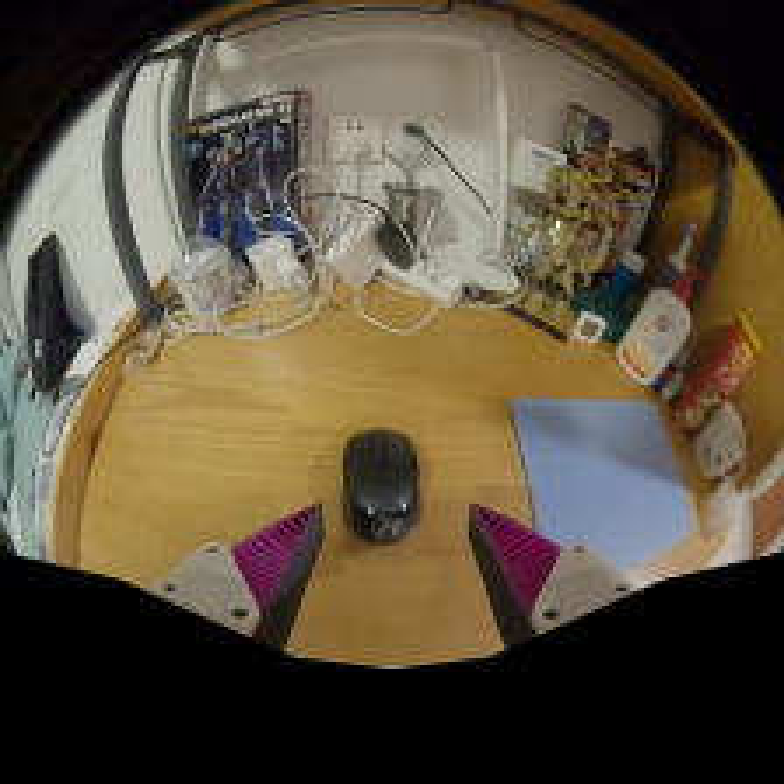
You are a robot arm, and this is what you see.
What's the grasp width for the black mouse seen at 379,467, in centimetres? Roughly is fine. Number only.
5

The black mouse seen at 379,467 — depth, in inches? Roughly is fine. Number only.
9

